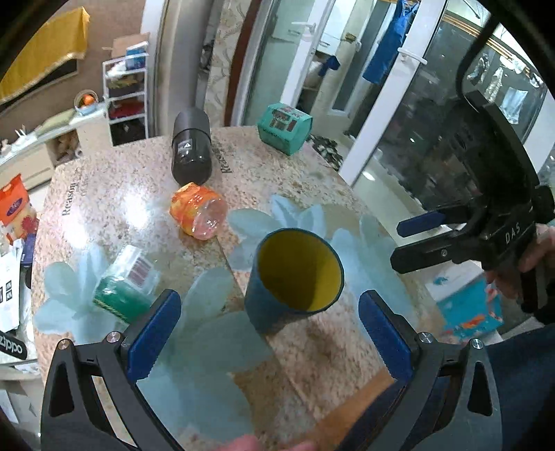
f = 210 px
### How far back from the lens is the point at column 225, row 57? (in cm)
109.1 centimetres

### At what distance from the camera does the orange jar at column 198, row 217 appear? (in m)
0.244 metres

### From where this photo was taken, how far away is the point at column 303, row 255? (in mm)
203 millimetres

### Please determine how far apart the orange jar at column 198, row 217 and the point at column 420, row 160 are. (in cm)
165.5 centimetres

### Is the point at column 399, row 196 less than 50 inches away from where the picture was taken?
no

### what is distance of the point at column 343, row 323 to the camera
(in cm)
26.6 centimetres

